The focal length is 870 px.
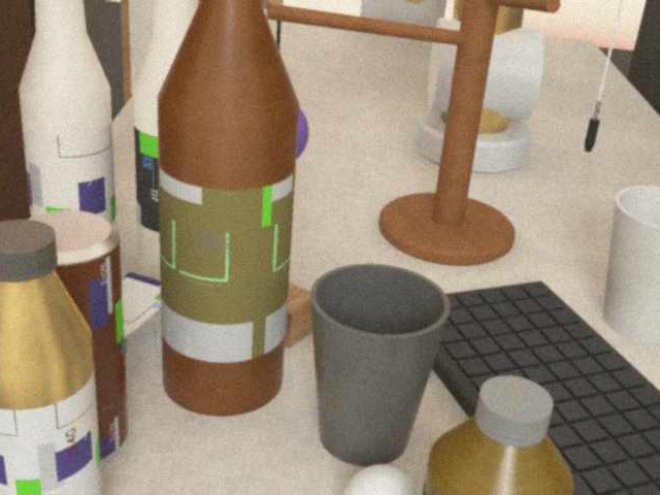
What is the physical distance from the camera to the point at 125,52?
2643 millimetres

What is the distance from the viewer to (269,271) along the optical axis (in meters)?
0.49

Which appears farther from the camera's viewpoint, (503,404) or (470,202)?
(470,202)

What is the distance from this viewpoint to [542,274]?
28.00 inches

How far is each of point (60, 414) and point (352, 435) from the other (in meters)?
0.17

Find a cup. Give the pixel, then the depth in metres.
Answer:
(372, 366), 0.451 metres

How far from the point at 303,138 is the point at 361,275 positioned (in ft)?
0.61

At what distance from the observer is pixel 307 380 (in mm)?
563

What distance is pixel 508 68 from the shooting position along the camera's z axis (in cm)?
85.4

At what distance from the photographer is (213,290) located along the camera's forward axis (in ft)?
1.58

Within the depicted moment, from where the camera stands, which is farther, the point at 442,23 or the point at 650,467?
the point at 442,23

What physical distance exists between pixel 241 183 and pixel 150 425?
16.2 cm

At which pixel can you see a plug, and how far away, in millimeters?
(592, 129), 750 millimeters

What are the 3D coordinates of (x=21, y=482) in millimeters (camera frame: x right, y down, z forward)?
(-135, 102, 384)

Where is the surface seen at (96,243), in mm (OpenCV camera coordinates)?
(-113, -2, 426)

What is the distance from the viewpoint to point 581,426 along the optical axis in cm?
51.4

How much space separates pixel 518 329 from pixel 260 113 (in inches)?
10.39

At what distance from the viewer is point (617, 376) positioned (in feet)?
1.84

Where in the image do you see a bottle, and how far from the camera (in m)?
(30, 370), 0.359 m
